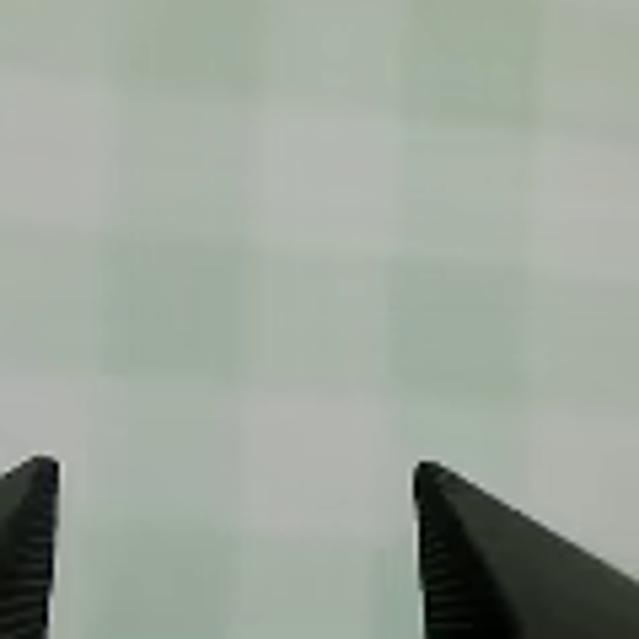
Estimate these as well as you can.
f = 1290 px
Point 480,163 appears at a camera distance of 34.9cm.
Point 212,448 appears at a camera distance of 34.0cm.
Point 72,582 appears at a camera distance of 33.4cm.
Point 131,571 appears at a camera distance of 33.7cm.
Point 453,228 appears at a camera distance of 34.9cm.
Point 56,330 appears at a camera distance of 33.0cm.
